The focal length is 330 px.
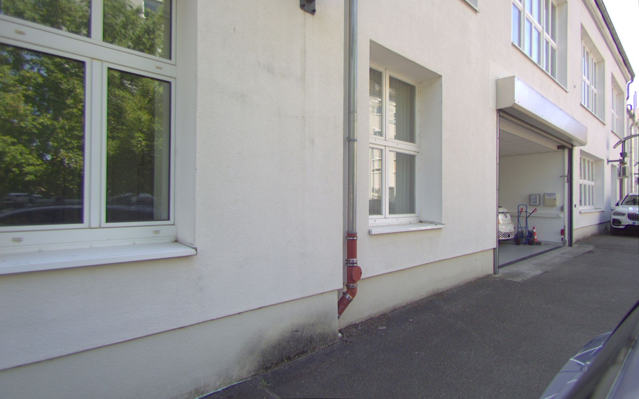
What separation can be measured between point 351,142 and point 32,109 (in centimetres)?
582

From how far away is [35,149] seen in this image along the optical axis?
581cm

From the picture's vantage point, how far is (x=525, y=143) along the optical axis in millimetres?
9903

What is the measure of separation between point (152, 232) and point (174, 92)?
3.63 ft

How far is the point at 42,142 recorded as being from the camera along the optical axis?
5.88 metres

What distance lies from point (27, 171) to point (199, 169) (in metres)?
13.0

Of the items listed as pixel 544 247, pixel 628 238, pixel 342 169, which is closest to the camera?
pixel 342 169

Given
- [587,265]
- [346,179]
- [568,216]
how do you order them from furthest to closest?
[568,216] → [587,265] → [346,179]

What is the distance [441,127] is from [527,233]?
7.69 metres

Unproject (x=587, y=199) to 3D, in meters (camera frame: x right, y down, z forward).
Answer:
(11.24, 0.13, 13.62)

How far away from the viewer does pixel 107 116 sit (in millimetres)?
2476

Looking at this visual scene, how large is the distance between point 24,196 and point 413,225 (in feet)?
44.5

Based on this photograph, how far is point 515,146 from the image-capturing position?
10480 millimetres

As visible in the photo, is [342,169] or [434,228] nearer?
[342,169]

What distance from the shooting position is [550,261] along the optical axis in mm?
7918

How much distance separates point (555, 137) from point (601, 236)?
5.72 metres

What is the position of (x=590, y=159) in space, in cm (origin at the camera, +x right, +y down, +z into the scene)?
(1241, -159, 1490)

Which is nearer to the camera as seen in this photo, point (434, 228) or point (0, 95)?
point (0, 95)

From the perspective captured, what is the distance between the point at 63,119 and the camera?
6076mm

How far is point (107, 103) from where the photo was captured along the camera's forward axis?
8.00 ft

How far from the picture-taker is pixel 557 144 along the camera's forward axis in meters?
10.8

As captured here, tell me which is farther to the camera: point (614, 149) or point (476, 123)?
point (614, 149)

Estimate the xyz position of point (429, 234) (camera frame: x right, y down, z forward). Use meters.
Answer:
(1.68, 0.55, 4.87)
